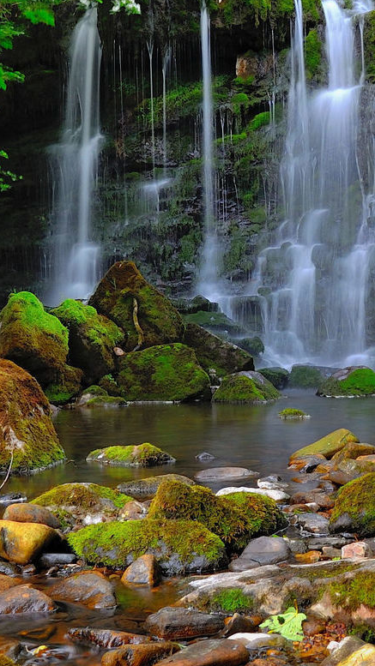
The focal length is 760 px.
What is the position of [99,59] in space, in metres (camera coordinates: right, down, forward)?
(-3.14, -9.62, 27.48)

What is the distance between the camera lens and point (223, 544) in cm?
479

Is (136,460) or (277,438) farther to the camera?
(277,438)

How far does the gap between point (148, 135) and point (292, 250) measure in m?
7.32

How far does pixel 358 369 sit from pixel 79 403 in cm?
651

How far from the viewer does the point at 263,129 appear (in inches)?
1058

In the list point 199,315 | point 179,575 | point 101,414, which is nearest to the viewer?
point 179,575

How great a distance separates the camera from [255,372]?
17448 mm

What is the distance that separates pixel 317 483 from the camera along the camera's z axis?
6.95m

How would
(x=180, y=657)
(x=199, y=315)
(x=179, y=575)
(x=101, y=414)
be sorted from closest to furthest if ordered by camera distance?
(x=180, y=657) < (x=179, y=575) < (x=101, y=414) < (x=199, y=315)

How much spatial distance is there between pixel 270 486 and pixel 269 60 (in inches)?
907

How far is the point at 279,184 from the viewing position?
26.2 m

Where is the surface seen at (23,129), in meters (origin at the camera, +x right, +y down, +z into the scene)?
(-6.05, -7.44, 28.19)

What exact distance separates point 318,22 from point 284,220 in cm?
702

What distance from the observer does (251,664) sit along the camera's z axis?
310cm

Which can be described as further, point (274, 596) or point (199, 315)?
point (199, 315)

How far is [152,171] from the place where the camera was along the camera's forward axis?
28.0 metres

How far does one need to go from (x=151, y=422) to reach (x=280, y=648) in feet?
30.9

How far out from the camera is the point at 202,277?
86.4 ft

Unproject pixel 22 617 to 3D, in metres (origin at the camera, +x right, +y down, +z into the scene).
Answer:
(-0.86, 1.50, 3.84)

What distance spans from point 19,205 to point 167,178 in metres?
5.55

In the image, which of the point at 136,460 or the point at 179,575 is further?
the point at 136,460

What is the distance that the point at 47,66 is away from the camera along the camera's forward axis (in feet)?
89.0
